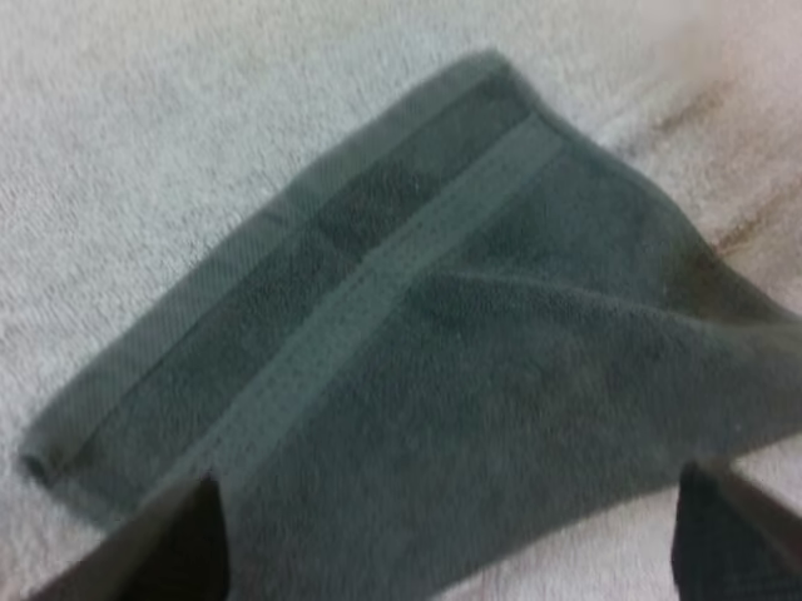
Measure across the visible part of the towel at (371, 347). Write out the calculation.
Physical size ≈ 17.5 cm
Opposite edges: (256, 215), (537, 537)
Apparent size = √((537 − 256)² + (537 − 215)²) = 427 px
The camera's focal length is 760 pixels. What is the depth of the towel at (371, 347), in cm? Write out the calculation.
Distance from the camera = focal length × physical size ÷ apparent size = 760 × 17.5 ÷ 427 = 31.1 cm
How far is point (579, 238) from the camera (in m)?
0.368
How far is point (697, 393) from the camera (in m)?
0.355
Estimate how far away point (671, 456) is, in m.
0.329
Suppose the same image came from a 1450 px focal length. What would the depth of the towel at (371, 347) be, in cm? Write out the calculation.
Distance from the camera = focal length × physical size ÷ apparent size = 1450 × 17.5 ÷ 427 = 59.4 cm
